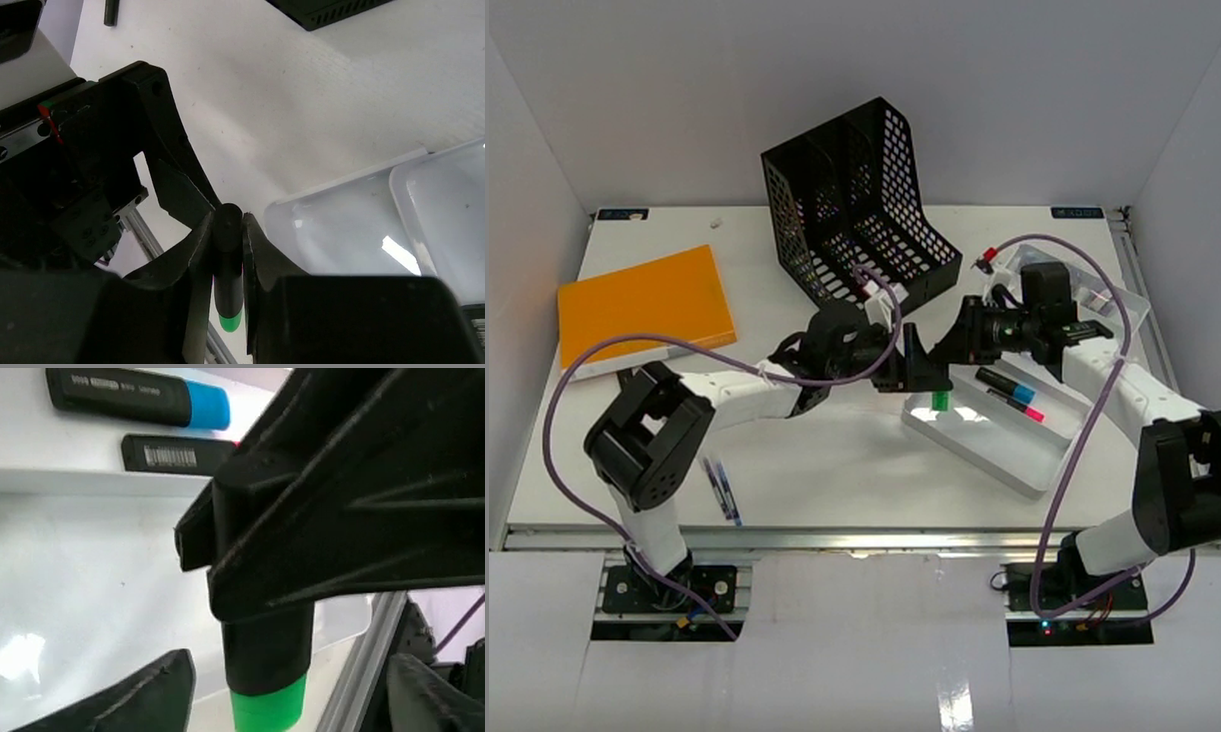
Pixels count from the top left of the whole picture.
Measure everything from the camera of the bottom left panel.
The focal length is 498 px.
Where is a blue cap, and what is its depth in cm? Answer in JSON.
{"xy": [209, 407], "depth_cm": 28.3}
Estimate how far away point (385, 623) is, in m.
0.478
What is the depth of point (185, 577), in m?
0.284
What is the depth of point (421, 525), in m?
0.118
